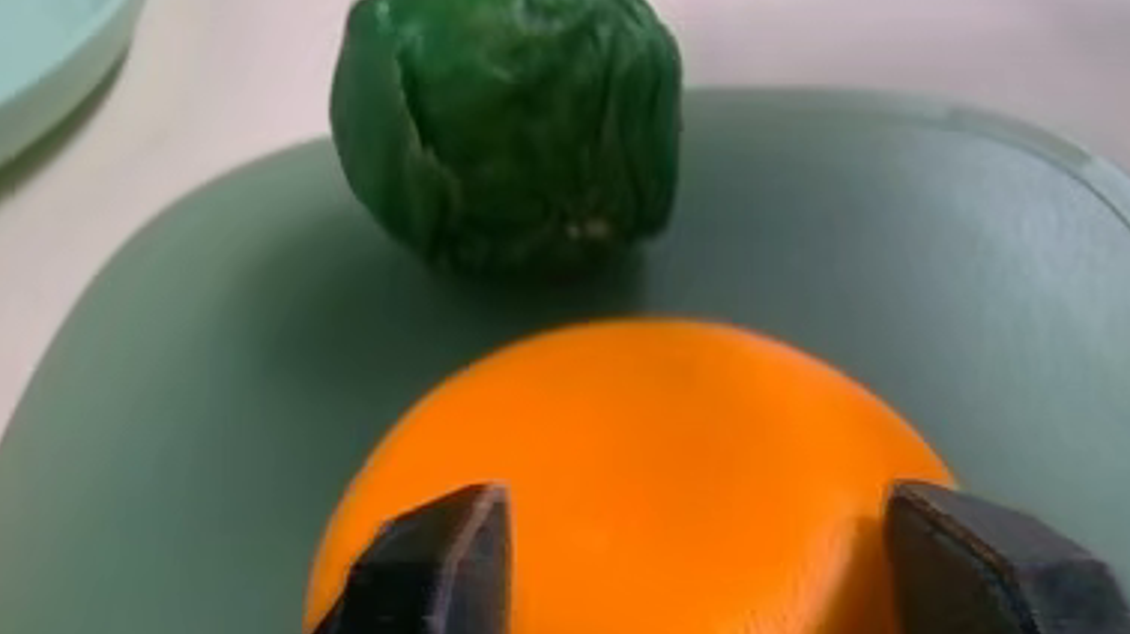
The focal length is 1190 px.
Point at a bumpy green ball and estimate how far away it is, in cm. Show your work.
Location: (506, 97)
Edge pixels: (335, 148), (681, 96)
Apparent size = sqrt((681 - 335)**2 + (148 - 96)**2) = 350 px
Actual size ~ 5.8 cm
Depth = focal length * actual size / apparent size = 1190 * 5.8 / 350 = 19.7 cm
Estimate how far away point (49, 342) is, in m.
0.219
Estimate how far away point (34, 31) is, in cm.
28.8
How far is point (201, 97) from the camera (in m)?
0.272
